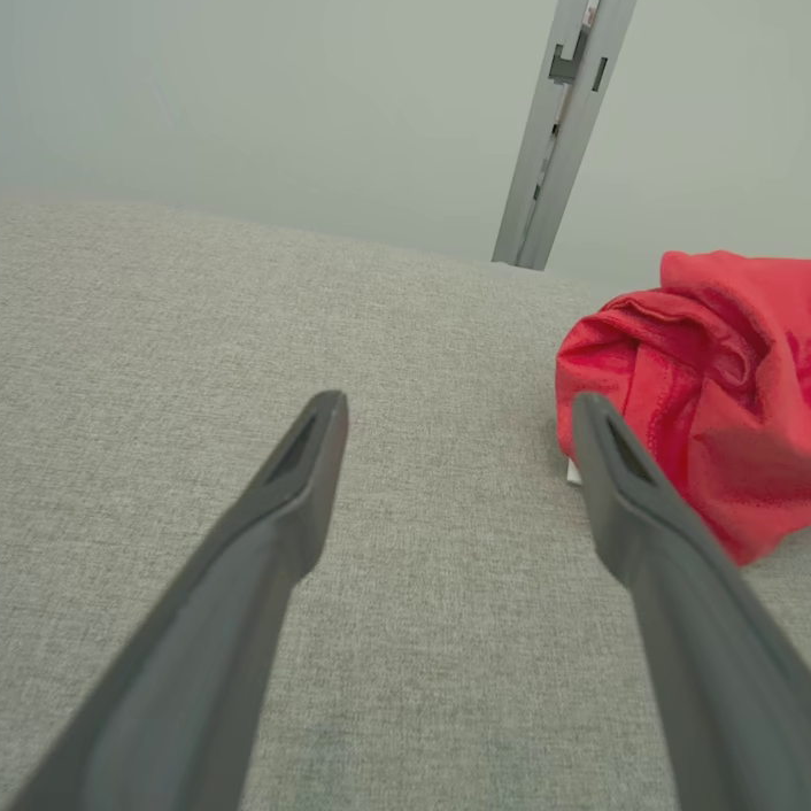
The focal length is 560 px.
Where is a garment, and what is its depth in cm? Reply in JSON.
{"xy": [793, 418], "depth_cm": 18.5}
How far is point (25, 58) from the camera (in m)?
0.573
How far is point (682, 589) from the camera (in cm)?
6.8
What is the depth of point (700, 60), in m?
0.611
